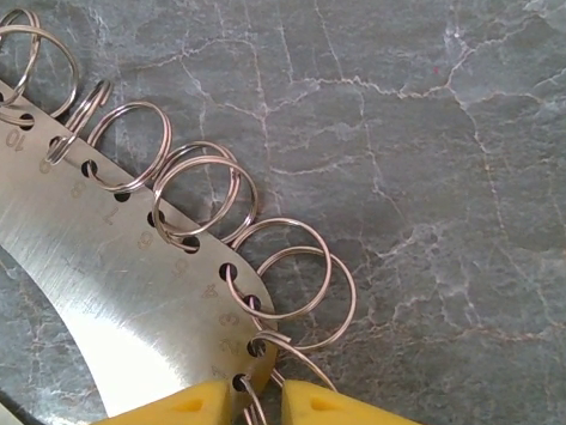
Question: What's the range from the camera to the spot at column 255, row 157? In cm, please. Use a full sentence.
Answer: The camera is separated from the spot at column 255, row 157 by 11 centimetres.

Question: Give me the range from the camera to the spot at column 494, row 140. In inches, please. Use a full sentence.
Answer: From where the picture was taken, the spot at column 494, row 140 is about 4 inches away.

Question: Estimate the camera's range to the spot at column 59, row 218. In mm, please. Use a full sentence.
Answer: The distance between the lens and the spot at column 59, row 218 is 109 millimetres.

